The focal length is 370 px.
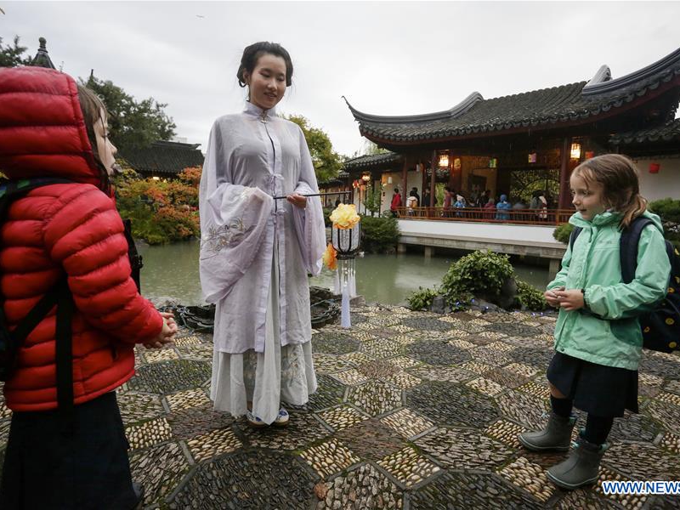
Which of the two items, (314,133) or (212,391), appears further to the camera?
(314,133)

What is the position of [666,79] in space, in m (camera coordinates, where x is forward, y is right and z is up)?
(7.80, 7.08, 3.81)

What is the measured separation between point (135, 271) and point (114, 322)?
305 millimetres

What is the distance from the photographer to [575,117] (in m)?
9.47

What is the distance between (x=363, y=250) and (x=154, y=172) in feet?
56.9

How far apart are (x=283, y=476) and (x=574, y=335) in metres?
1.35

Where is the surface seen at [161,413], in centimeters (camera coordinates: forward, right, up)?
(208, -98, -87)

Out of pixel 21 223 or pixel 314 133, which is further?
pixel 314 133

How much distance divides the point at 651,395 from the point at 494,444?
1413 mm

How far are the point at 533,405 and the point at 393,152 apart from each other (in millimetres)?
15652

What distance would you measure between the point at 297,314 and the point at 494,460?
1165 millimetres

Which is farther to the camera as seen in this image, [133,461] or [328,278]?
[328,278]

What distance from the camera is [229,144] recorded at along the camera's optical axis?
1.81m

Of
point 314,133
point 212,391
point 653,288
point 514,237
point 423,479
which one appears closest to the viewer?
point 653,288

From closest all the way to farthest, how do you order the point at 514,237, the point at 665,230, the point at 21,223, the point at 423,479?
the point at 21,223 < the point at 423,479 < the point at 665,230 < the point at 514,237

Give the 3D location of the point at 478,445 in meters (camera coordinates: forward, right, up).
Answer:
(1.82, 0.69, -0.95)

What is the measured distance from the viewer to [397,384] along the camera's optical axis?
2.54 meters

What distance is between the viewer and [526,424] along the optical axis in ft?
6.67

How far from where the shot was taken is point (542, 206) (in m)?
11.1

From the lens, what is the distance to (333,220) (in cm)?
417

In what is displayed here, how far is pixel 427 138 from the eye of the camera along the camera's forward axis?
12.9 meters

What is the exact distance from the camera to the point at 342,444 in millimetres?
1815

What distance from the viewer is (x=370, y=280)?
351 inches
